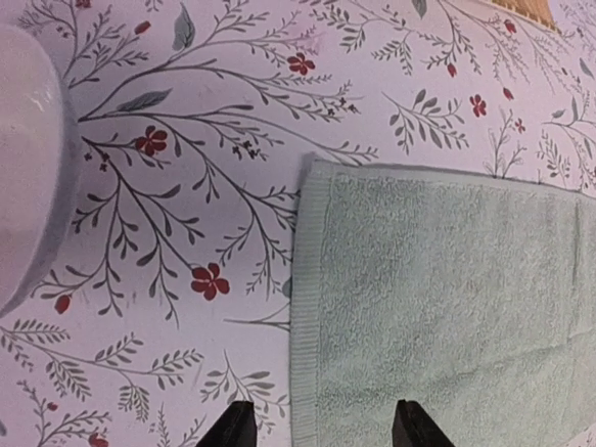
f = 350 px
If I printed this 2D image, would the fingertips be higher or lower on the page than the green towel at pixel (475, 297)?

The fingertips are lower in the 2D image.

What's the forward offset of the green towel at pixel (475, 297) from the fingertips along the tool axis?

117 mm or so.

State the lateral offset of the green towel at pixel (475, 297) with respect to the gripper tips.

Approximately 100 mm right.

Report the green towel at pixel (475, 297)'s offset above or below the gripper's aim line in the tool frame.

Go 39 mm down.

